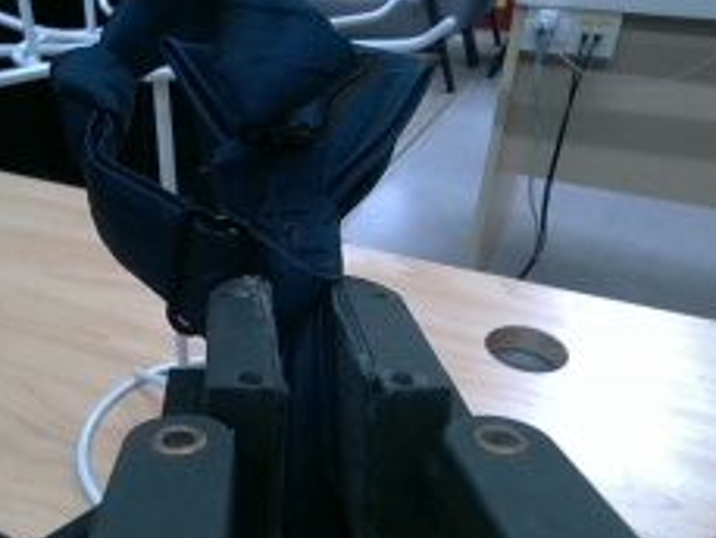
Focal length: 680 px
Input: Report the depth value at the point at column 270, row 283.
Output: 4.1 inches
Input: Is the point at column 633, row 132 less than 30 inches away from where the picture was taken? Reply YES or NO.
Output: NO
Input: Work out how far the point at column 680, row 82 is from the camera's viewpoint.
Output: 55.2 inches
